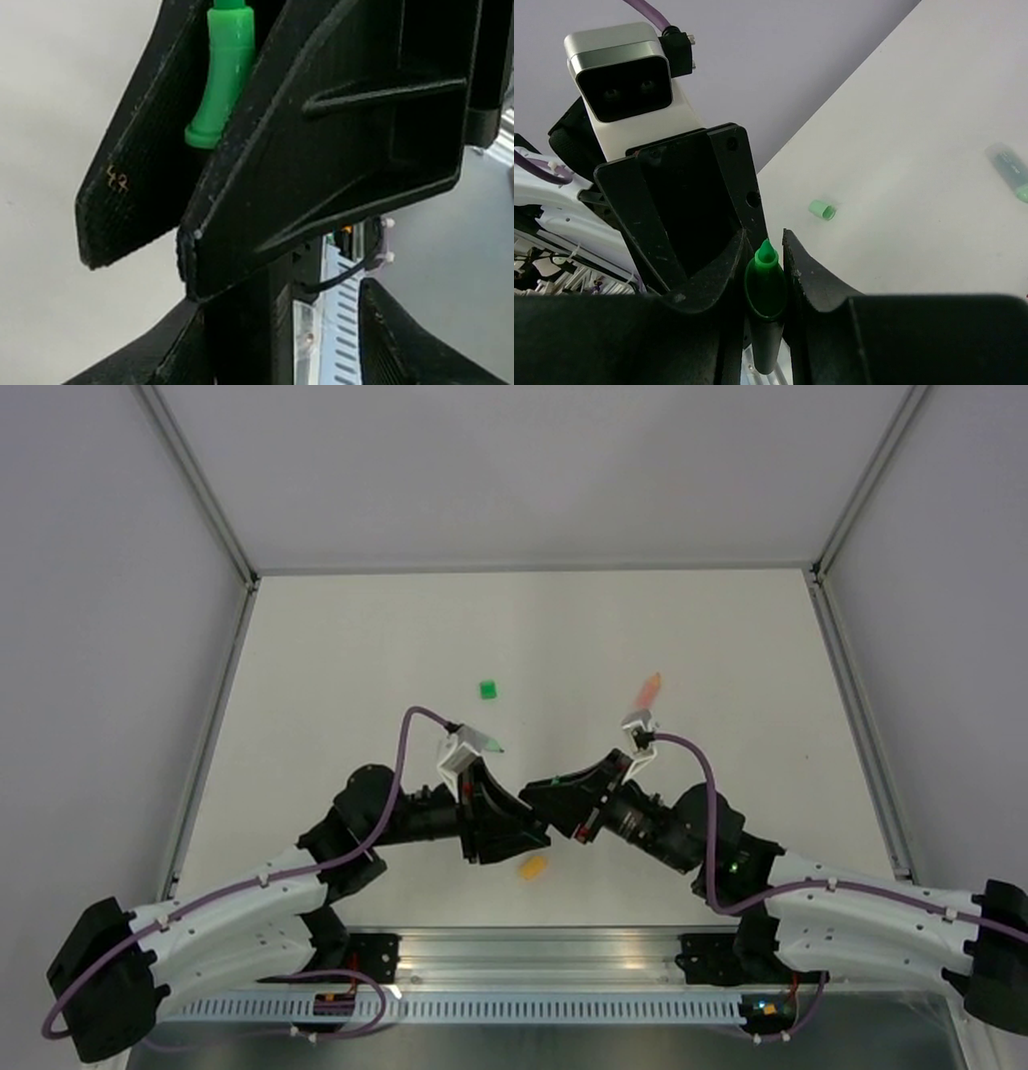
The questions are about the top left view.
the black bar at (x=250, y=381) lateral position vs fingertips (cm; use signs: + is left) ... 0.7
